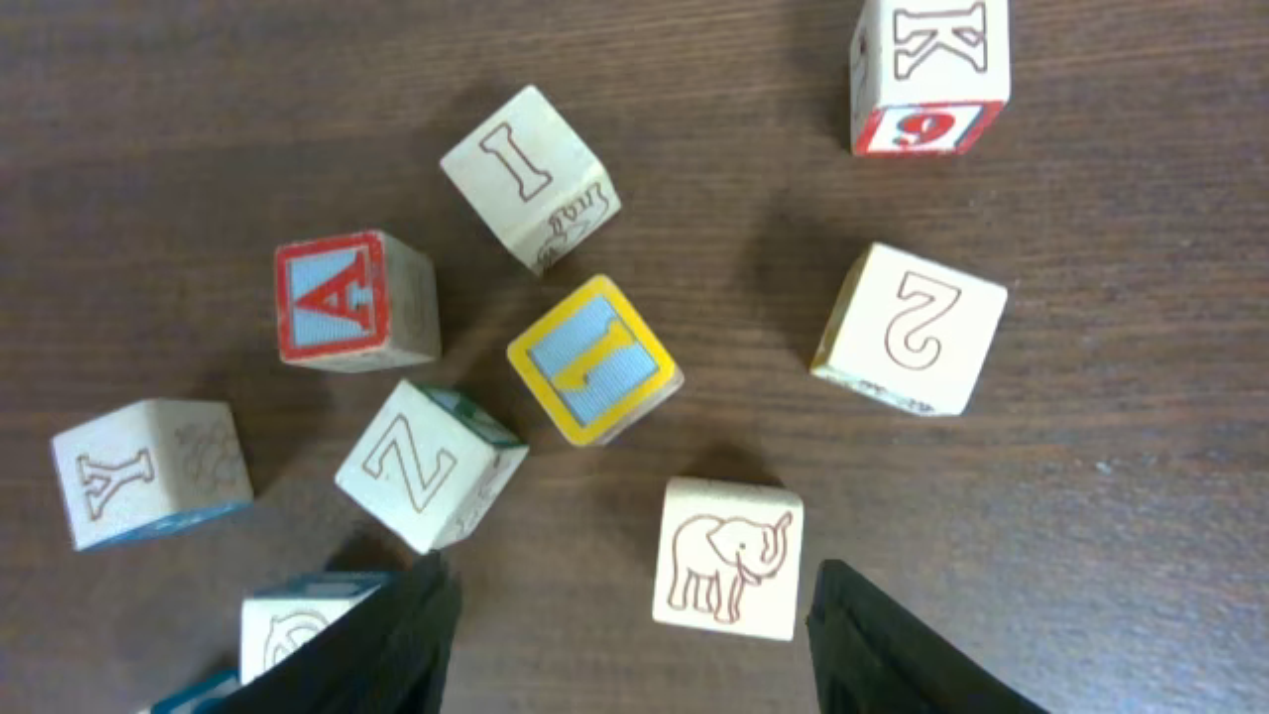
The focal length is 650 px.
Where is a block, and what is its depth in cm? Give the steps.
Location: (522, 167)
Edge pixels: (484, 122), (581, 239)
Size in pixels = √((581 - 484)² + (239 - 122)²) = 152 px
Actual size ≈ 3.9 cm
Depth = focal length · actual size / size in pixels = 650 · 3.9 / 152 = 16.7 cm
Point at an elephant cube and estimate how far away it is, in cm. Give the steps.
Location: (728, 558)
Edge pixels: (721, 631), (739, 485)
Size in pixels = √((739 - 721)² + (631 - 485)²) = 147 px
Actual size ≈ 3.1 cm
Depth = focal length · actual size / size in pixels = 650 · 3.1 / 147 = 13.7 cm
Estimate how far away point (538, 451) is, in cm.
17.9
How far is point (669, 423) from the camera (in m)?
0.175
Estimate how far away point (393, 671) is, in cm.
7.3
